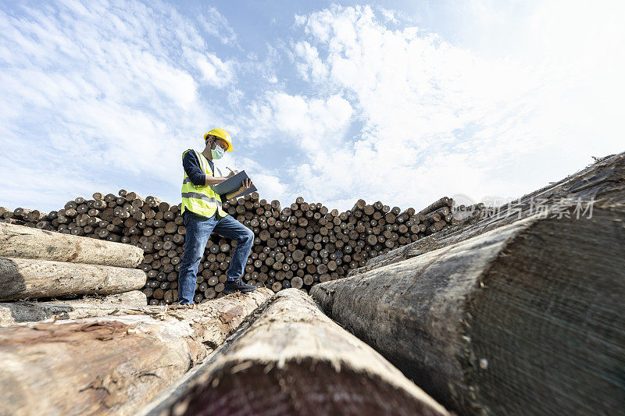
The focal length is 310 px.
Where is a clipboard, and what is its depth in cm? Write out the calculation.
Location: (233, 185)
Edges: (211, 188), (255, 185)
Size in pixels = √((255 − 211)² + (188 − 185)²) = 44 px
True size ≈ 44.7 cm
Depth = focal length × true size / size in pixels = 310 × 44.7 / 44 = 314.9 cm
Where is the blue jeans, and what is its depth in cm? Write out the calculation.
Location: (199, 245)
Edges: (178, 303), (236, 220)
Size in pixels = √((236 − 178)² + (303 − 220)²) = 101 px
True size ≈ 98.2 cm
Depth = focal length × true size / size in pixels = 310 × 98.2 / 101 = 301.4 cm
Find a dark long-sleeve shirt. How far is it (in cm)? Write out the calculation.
Location: (197, 170)
Edges: (184, 154), (224, 201)
Size in pixels = √((224 − 184)² + (201 − 154)²) = 62 px
True size ≈ 60.6 cm
Depth = focal length × true size / size in pixels = 310 × 60.6 / 62 = 303.0 cm
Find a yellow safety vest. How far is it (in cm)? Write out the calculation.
Location: (201, 193)
Edges: (191, 149), (206, 217)
Size in pixels = √((206 − 191)² + (217 − 149)²) = 70 px
True size ≈ 68.1 cm
Depth = focal length × true size / size in pixels = 310 × 68.1 / 70 = 301.6 cm
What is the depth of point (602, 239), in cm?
100.3
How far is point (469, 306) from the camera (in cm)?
107.4
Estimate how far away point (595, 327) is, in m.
0.95
